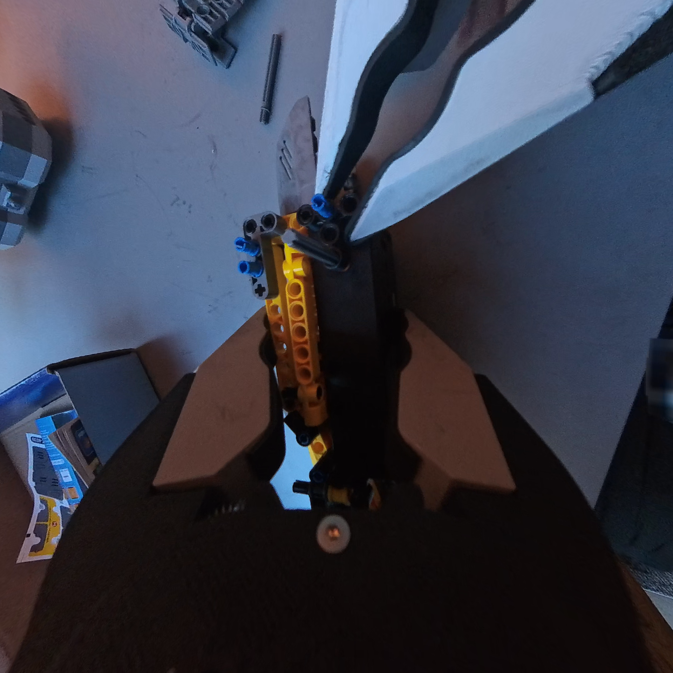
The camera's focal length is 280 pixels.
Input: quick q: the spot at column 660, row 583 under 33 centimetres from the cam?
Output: no
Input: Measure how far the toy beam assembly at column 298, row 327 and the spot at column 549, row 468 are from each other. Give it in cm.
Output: 8.5 centimetres or so.
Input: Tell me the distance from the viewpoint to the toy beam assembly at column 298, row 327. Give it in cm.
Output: The camera is 11.0 centimetres from the toy beam assembly at column 298, row 327.
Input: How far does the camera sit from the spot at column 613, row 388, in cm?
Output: Around 14.4 centimetres.
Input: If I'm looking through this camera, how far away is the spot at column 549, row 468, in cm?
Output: That's 6.4 centimetres.
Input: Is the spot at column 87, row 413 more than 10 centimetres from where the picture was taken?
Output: yes
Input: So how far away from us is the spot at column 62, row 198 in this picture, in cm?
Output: Its depth is about 22.1 centimetres.
